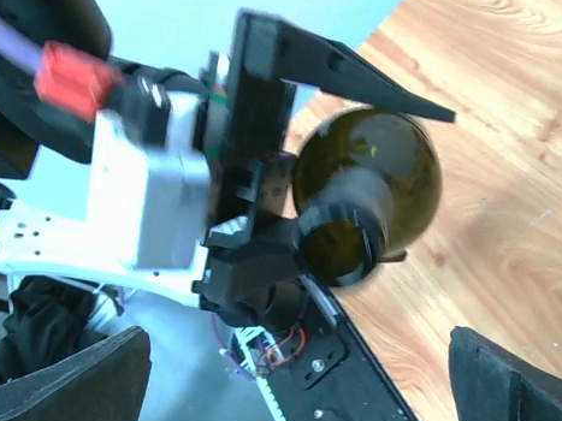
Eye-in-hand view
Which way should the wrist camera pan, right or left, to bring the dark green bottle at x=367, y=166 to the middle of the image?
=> right
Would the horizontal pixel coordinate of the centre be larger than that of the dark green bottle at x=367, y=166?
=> no
